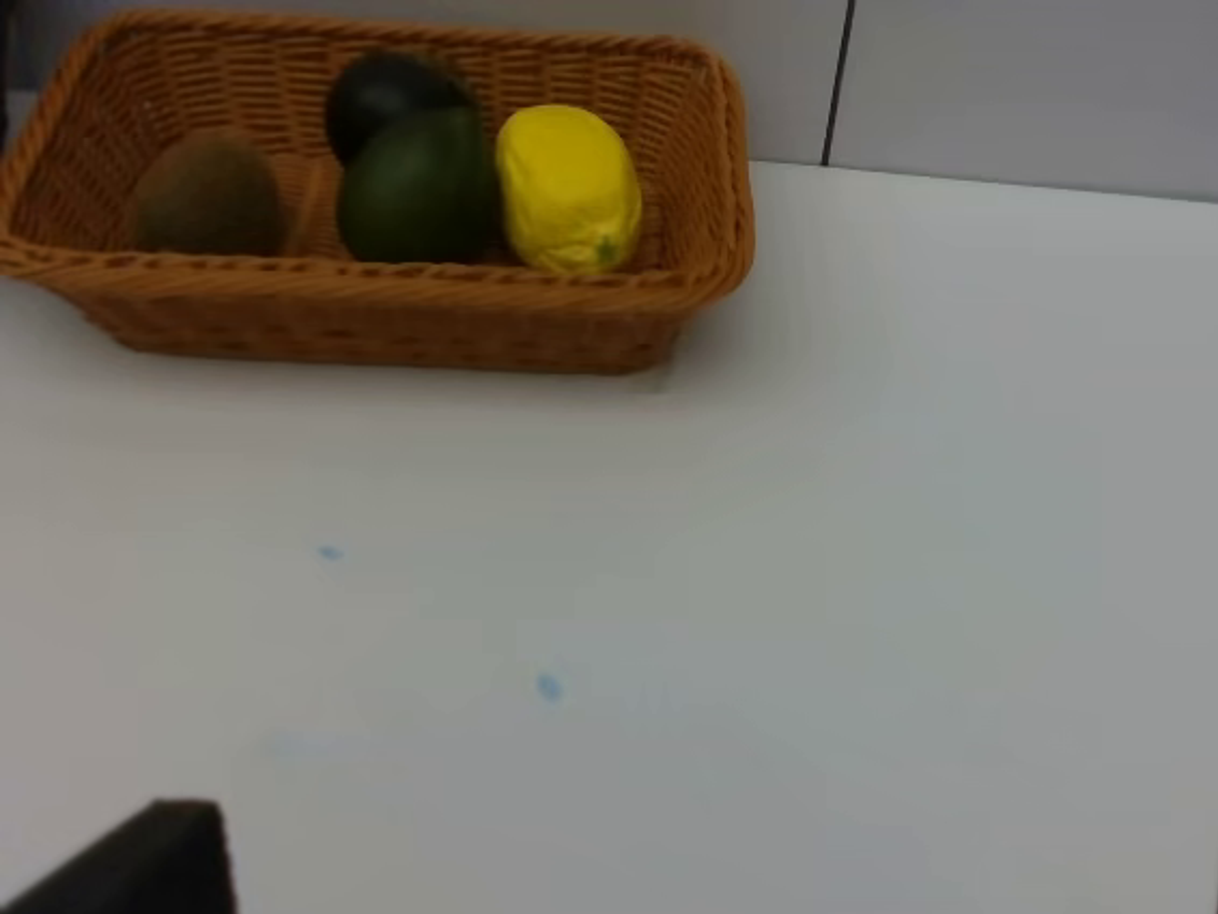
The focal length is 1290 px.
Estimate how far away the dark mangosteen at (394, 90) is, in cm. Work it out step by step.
Real size ≈ 5.8 cm
Edge pixels: (324, 124), (443, 67)
Size in the image = √((443 - 324)² + (124 - 67)²) = 132 px
Distance = focal length · real size / size in the image = 1290 · 5.8 / 132 = 56.7 cm
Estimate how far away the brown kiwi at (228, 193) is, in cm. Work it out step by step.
Real size ≈ 5.9 cm
Edge pixels: (134, 193), (280, 193)
Size in the image = 280 - 134 = 146 px
Distance = focal length · real size / size in the image = 1290 · 5.9 / 146 = 52.1 cm
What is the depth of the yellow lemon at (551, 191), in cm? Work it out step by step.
Real size ≈ 5.8 cm
Edge pixels: (505, 198), (637, 180)
Size in the image = √((637 - 505)² + (198 - 180)²) = 133 px
Distance = focal length · real size / size in the image = 1290 · 5.8 / 133 = 56.3 cm
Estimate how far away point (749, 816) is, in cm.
42.3
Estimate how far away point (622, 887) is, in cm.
40.3
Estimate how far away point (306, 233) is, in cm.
60.1
